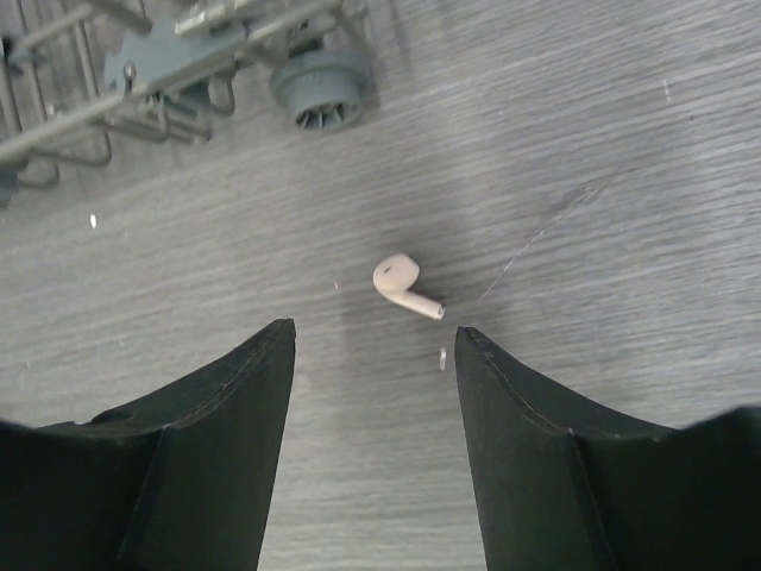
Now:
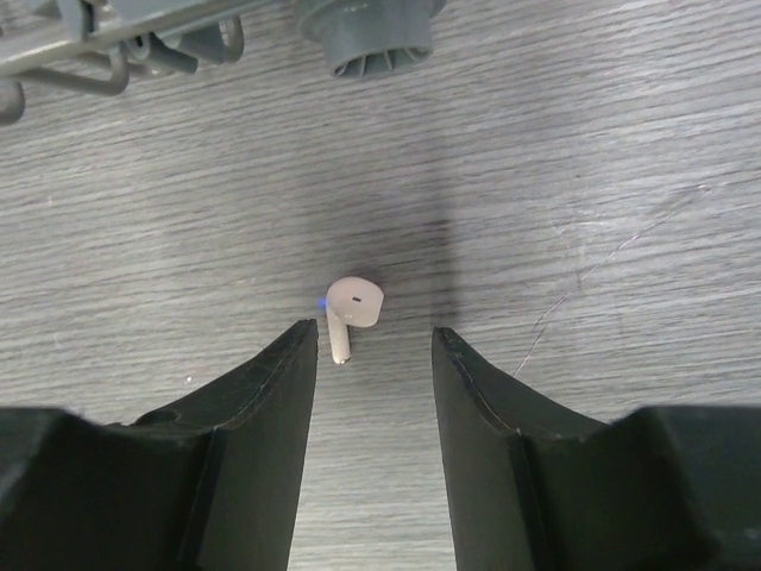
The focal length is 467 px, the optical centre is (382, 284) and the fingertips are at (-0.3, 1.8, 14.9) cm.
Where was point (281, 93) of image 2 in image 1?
[277, 147]
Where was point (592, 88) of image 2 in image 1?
[492, 123]
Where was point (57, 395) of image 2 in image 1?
[117, 384]
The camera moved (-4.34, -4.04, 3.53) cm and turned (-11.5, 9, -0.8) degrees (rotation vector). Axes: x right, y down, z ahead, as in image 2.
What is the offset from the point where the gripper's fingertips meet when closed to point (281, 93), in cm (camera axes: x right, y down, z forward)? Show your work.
Same point in image 1: (277, 147)
Lens distortion: small
Corrected for the turn = (277, 147) rotated by (11.5, -9, 0.8) degrees = (186, 24)
Shift in x = 186 − 281 = -95 px
Pixels from centre = 186 − 382 = -196 px
Depth = (focal length × move right − pixels from centre × move ahead) ÷ shift = (467 × (-4.34) − (-196) × 3.53) ÷ (-95) = (-2026.78 − (-691.88)) ÷ (-95) = -1334.9 ÷ (-95) = 14.1 cm
Right of the camera = (x − centre x) × depth ÷ focal length = (281 − 382) × 14.1 ÷ 467 = -3.0 cm
Down from the camera = (y − centre y) × depth ÷ focal length = (93 − 284) × 14.1 ÷ 467 = -5.8 cm
Offset = (right, down, depth) − fingertips = (-3.0, -5.8, 14.1) − (-0.3, 1.8, 14.9) = (-2.7, -7.6, -0.8) cm
Would the fingertips close on that exact spot? no
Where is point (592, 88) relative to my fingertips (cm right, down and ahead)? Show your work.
Same point in image 1: (492, 123)
Lens distortion: small
Corrected for the turn = (492, 123) rotated by (11.5, -9, 0.8) degrees = (426, 16)
Shift in x = 426 − 592 = -166 px
Pixels from centre = 426 − 382 = 44 px
Depth = (focal length × move right − pixels from centre × move ahead) ÷ shift = (467 × (-4.34) − 44 × 3.53) ÷ (-166) = (-2026.78 − 155.32) ÷ (-166) = -2182.1 ÷ (-166) = 13.1 cm
Right of the camera = (x − centre x) × depth ÷ focal length = (592 − 382) × 13.1 ÷ 467 = 5.9 cm
Down from the camera = (y − centre y) × depth ÷ focal length = (88 − 284) × 13.1 ÷ 467 = -5.5 cm
Offset = (right, down, depth) − fingertips = (5.9, -5.5, 13.1) − (-0.3, 1.8, 14.9) = (6.2, -7.3, -1.8) cm
Would the fingertips close on that exact spot? no
